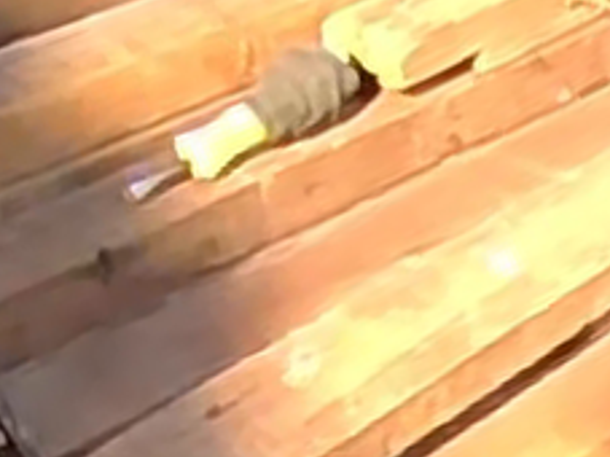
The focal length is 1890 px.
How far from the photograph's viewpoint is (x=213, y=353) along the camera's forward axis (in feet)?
2.96

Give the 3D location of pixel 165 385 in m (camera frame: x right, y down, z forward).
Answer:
(-0.064, 0.072, 0.876)

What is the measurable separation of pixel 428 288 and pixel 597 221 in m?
0.10

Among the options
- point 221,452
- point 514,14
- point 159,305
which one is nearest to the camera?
point 221,452

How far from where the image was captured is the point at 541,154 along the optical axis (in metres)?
1.06

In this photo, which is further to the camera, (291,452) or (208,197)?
(208,197)

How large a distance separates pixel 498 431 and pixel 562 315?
61mm

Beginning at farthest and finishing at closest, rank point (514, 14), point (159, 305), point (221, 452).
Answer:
point (514, 14), point (159, 305), point (221, 452)

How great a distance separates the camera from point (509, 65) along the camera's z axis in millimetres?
1036

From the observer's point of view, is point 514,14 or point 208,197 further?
point 514,14

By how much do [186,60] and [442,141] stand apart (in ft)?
0.48

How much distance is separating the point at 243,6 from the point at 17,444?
0.34m

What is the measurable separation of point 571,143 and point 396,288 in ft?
0.91

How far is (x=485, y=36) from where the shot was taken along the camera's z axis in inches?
40.11

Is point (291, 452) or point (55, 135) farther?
point (55, 135)

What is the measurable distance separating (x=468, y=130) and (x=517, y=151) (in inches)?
1.60

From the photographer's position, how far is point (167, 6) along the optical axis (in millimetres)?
1027

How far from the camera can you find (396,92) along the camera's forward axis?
3.246ft

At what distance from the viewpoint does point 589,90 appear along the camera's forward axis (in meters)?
1.08

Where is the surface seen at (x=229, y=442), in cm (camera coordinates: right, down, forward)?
(-3.0, 8.6, 76.5)

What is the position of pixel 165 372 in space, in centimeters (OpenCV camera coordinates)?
(-6.4, 6.7, 88.3)

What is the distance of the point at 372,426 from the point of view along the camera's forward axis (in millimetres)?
779

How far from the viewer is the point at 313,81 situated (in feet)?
3.14
